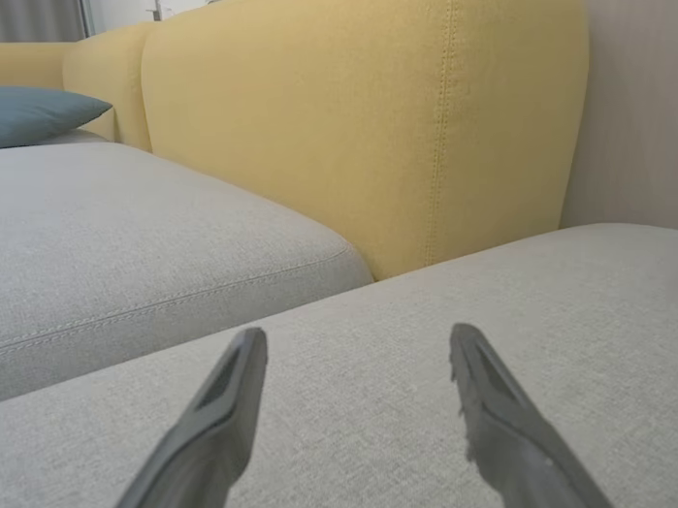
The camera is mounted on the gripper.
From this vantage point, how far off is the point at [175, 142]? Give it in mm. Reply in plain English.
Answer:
1212 millimetres.
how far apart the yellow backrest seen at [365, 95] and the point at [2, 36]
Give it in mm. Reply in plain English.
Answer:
About 3219 millimetres.
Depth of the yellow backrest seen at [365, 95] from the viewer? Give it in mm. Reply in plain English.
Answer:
Somewhere near 604 millimetres.
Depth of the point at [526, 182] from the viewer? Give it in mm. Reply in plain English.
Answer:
Its depth is about 620 millimetres.
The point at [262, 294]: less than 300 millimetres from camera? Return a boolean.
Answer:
False
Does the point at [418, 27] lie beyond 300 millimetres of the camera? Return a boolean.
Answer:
True
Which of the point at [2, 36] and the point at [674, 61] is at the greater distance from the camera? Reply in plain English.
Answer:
The more distant is the point at [2, 36].
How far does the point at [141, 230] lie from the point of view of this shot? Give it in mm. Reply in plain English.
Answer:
It's 536 millimetres away.
